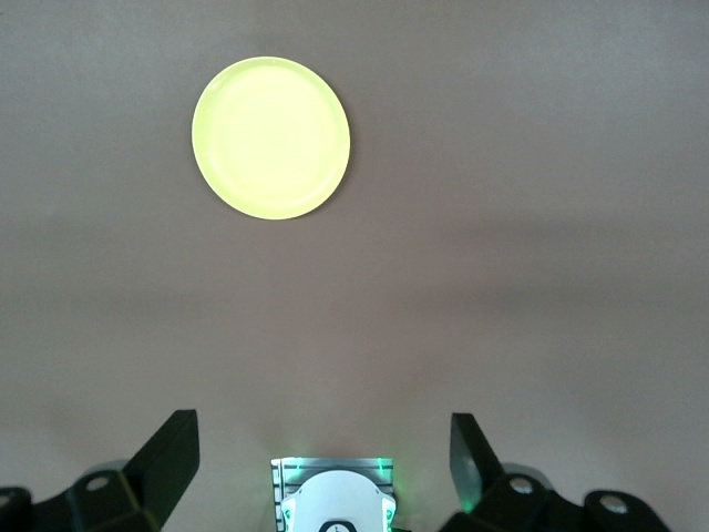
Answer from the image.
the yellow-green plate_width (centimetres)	18.4
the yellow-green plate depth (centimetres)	51.2
